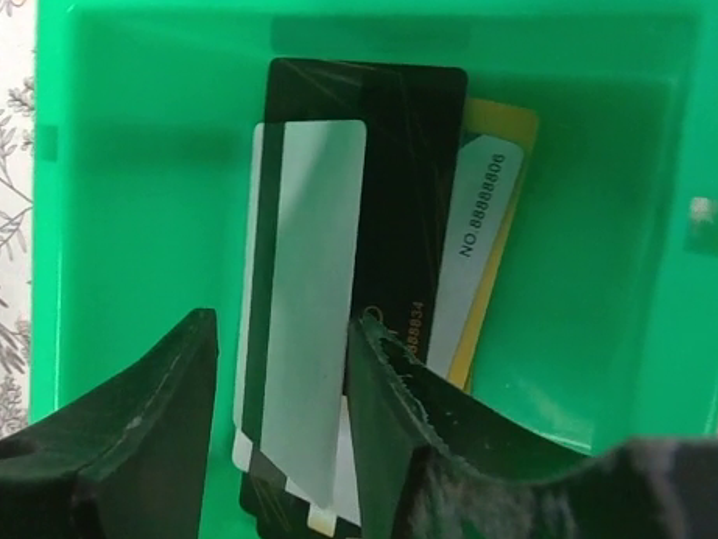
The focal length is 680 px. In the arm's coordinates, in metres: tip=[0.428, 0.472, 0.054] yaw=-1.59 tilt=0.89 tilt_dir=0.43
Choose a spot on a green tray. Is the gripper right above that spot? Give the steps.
Green tray: at (485, 7)
Where the gripper would land: (318, 308)
Error right in the picture ≈ 0.050 m
Error up in the picture ≈ 0.055 m
Picture right, in the arm's axes = (cos(yaw), sin(yaw)) = (cos(-1.59), sin(-1.59)) = (-0.019, -1.000)
Picture up, in the arm's axes = (-sin(yaw), cos(yaw)) = (1.000, -0.019)
Move = error right · picture right + error up · picture up = 0.050 · (-0.019, -1.000) + 0.055 · (1.000, -0.019) = (0.054, -0.051) m
New position = tip + move = (0.428, 0.472) + (0.054, -0.051) = (0.482, 0.421) m
Distance to move = √(0.054² + (-0.051)²) = 0.074 m
Lined up (within 0.02 m)? 0.074 ≥ 0.02, so no
